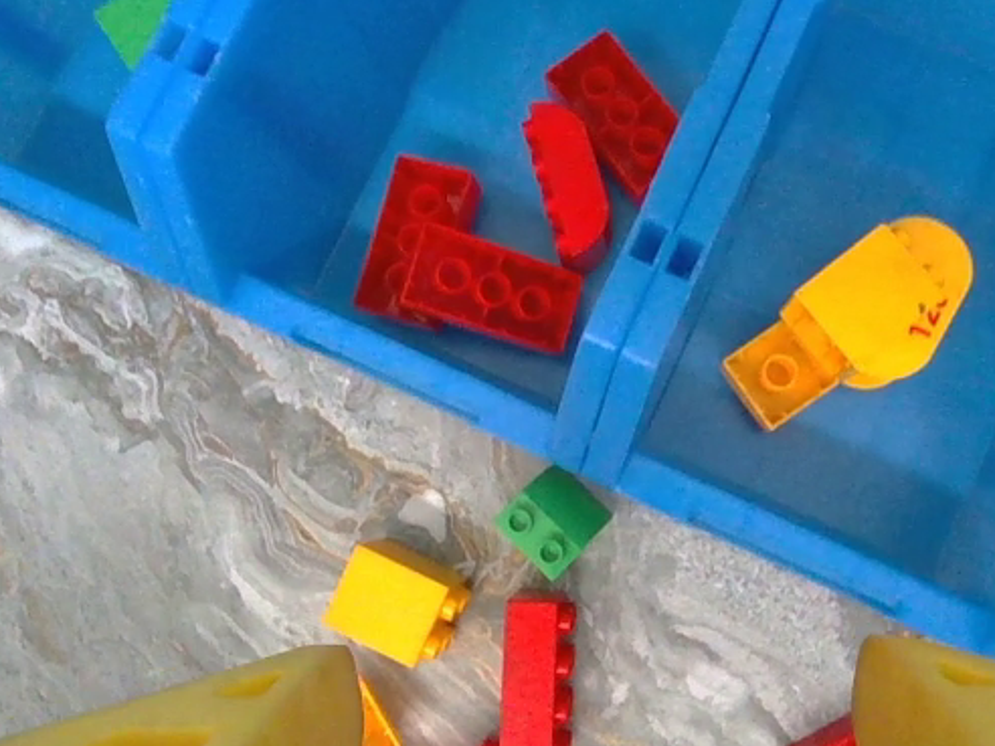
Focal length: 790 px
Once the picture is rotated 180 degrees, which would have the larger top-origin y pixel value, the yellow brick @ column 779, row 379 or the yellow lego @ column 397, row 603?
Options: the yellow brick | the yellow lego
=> the yellow brick
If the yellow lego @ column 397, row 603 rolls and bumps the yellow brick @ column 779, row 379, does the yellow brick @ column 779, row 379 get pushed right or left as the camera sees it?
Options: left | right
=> right
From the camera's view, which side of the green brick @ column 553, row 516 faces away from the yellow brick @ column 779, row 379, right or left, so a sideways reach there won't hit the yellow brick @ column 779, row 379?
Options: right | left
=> left
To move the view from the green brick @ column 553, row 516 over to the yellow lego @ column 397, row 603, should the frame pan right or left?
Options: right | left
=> left
